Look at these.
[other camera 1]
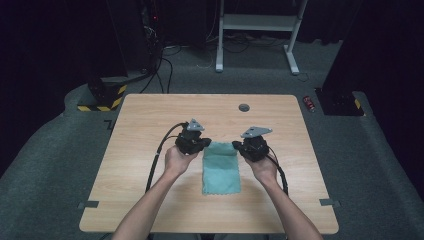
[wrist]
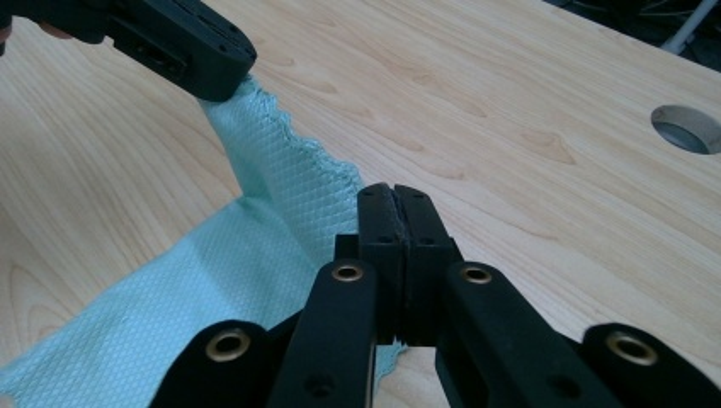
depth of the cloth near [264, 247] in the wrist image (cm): 20.6
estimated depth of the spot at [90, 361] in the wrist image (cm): 17.3
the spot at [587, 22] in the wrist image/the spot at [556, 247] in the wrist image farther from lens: spot at [587, 22] in the wrist image
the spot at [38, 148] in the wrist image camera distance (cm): 24.8
